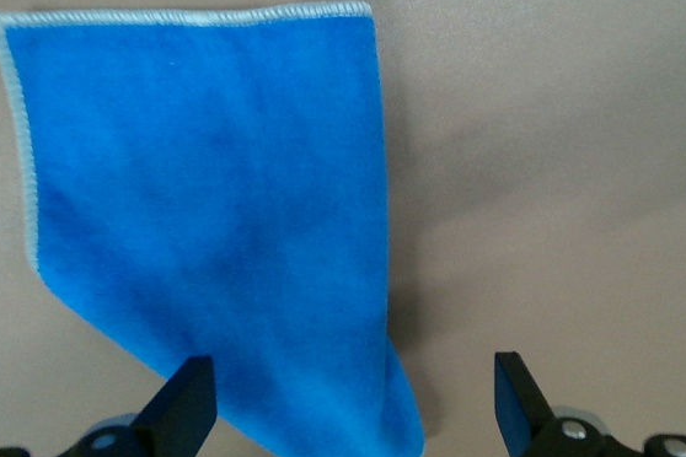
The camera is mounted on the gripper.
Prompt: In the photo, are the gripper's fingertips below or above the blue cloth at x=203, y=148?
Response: Below.

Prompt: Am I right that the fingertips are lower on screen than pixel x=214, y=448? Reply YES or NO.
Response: NO.

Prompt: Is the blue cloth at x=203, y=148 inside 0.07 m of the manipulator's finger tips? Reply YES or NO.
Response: NO.

